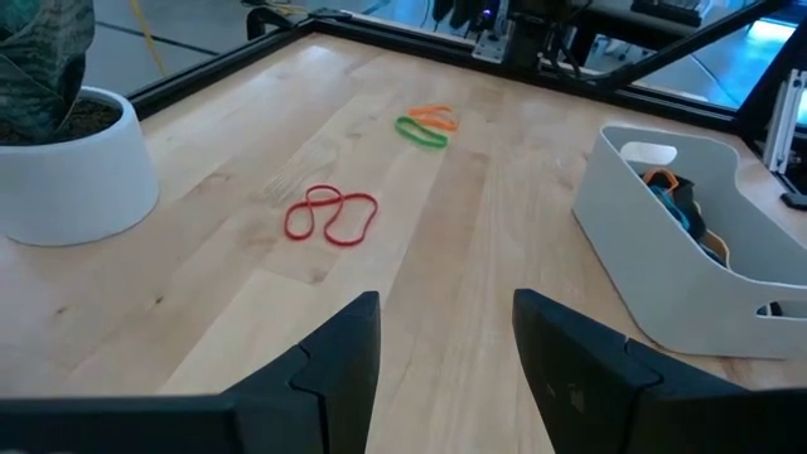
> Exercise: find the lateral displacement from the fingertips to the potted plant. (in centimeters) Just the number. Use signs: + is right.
-21.6
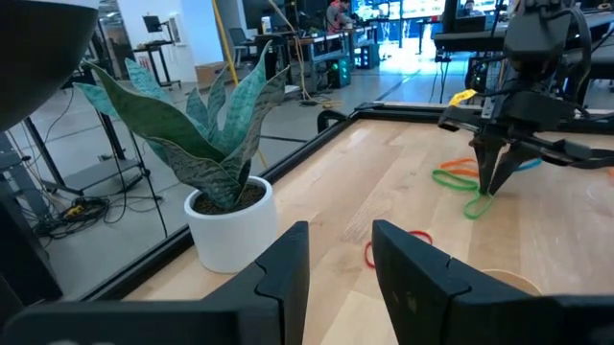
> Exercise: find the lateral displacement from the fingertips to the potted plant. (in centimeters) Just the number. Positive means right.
-10.4
